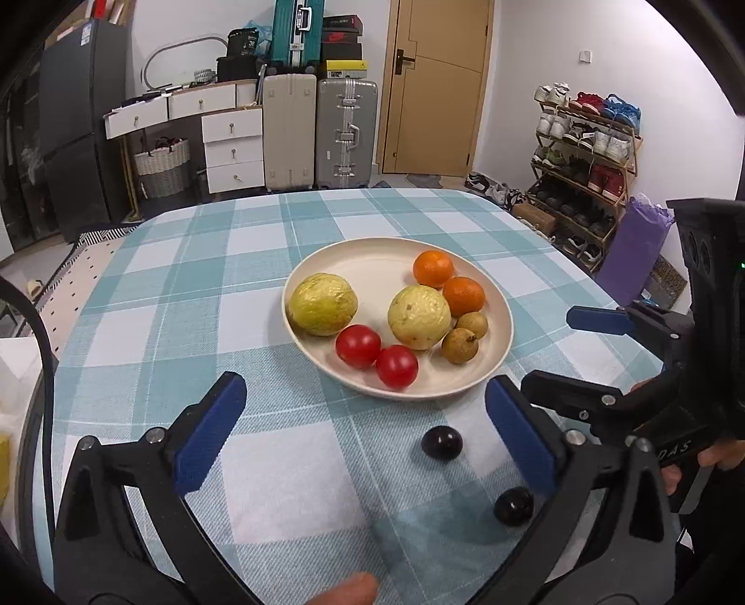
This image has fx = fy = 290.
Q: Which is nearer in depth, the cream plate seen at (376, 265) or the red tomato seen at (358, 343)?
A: red tomato
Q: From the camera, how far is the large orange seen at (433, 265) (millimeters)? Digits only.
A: 321
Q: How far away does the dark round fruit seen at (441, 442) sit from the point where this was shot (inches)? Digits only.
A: 6.9
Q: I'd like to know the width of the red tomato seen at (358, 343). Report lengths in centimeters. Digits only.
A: 3.6
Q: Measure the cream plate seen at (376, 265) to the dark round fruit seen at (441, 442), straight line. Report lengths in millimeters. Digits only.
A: 226
